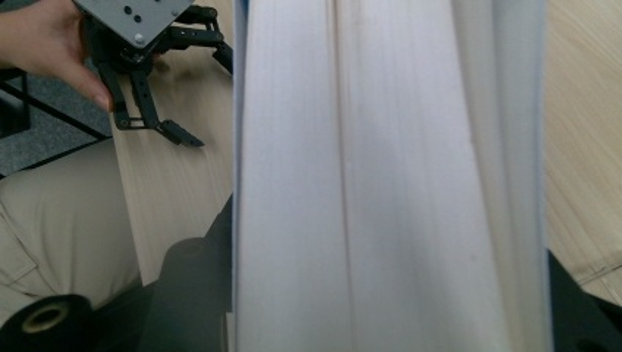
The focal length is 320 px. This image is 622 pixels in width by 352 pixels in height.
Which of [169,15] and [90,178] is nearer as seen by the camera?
[169,15]

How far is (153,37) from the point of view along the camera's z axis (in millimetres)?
225

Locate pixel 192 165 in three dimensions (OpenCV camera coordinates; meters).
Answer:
(-0.114, -0.011, 0.311)

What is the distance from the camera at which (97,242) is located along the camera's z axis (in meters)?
0.370

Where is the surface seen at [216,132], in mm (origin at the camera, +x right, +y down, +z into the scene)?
(-94, -45, 322)

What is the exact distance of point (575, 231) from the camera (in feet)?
0.888

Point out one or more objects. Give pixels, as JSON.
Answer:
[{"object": "pages", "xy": [389, 176]}]

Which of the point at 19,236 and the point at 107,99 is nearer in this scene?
the point at 107,99

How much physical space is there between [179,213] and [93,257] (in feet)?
0.535

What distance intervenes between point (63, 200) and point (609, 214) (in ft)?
1.804

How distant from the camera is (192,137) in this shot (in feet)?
0.967

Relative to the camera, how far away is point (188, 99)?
0.337 metres

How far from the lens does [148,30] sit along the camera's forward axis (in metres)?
0.223

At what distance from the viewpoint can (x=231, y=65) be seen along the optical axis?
1.048 feet

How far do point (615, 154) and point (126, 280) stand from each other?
1.795ft

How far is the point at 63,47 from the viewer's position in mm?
256

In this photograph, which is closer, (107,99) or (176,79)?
(107,99)

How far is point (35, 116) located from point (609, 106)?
152.3 centimetres
